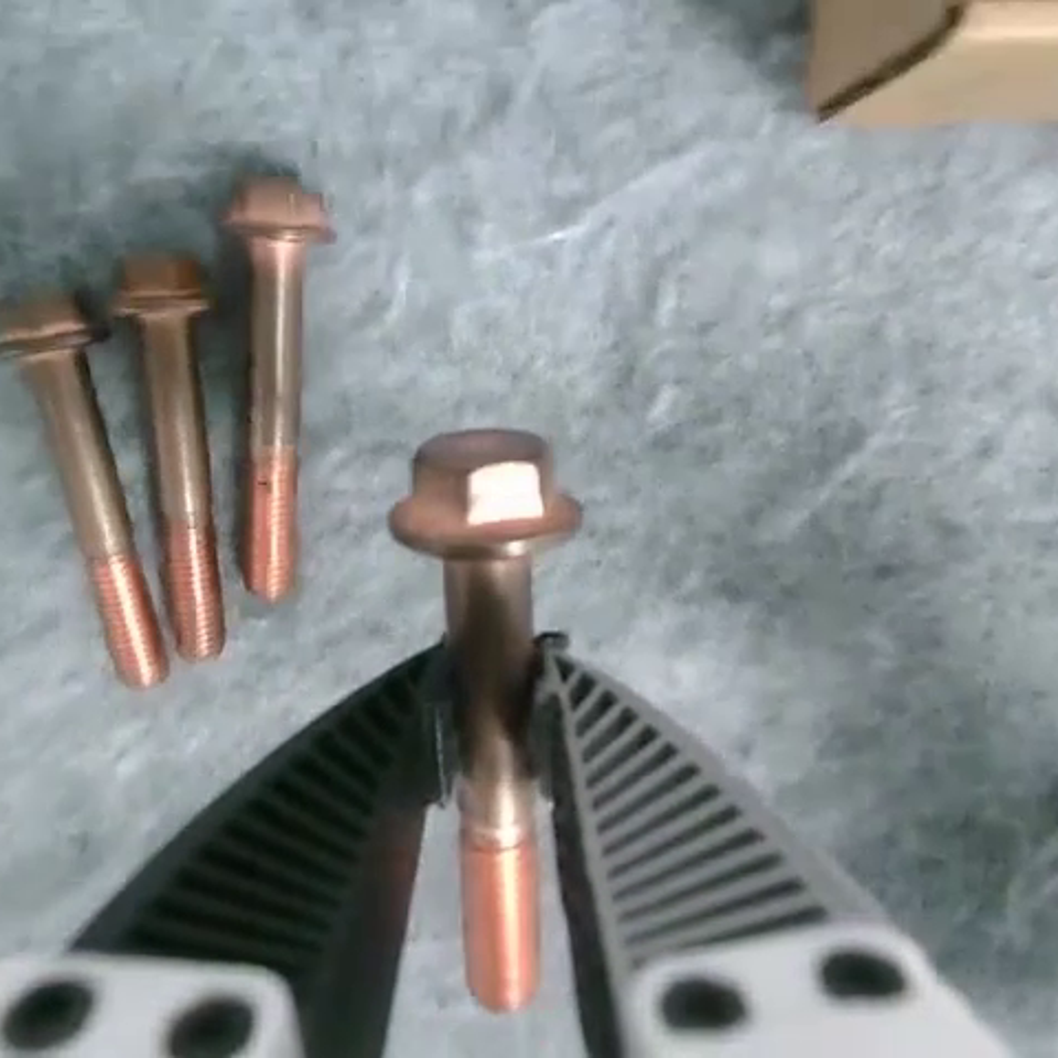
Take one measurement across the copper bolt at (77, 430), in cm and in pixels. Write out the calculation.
Physical span ≈ 7.1 cm
Edges: (29, 301), (166, 664)
Span in pixels = √((166 - 29)² + (664 - 301)²) = 388 px
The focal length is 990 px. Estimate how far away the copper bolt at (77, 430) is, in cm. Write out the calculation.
Depth = focal length · physical span / span in pixels = 990 · 7.1 / 388 = 18.1 cm
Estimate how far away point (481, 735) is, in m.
0.129
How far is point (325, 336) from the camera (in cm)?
18.1
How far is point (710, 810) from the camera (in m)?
0.096
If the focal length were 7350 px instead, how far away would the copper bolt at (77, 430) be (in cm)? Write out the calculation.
Depth = focal length · physical span / span in pixels = 7350 · 7.1 / 388 = 134.5 cm
